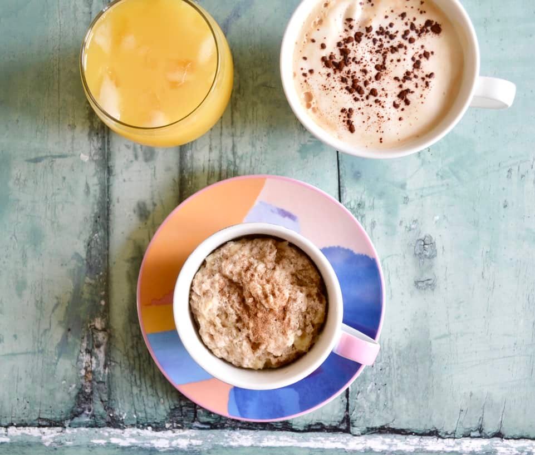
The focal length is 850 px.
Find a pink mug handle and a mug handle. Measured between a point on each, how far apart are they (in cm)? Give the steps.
Pink mug handle: pixel (357, 346), depth ≈ 45.9 cm
Mug handle: pixel (493, 93), depth ≈ 47.0 cm
Difference across the image ≈ 15.7 cm
Depth difference = 47.0 - 45.9 = 1.1 cm
Straight-line distance = sqrt(difference across the image^2 + depth difference^2) = sqrt(15.7^2 + 1.1^2) = 15.7 cm
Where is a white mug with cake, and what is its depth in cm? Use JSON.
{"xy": [263, 307], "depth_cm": 46.8}
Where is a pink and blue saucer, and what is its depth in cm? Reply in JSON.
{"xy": [289, 215], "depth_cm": 51.0}
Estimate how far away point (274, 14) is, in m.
0.536
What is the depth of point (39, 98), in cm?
54.2
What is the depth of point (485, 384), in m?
0.547
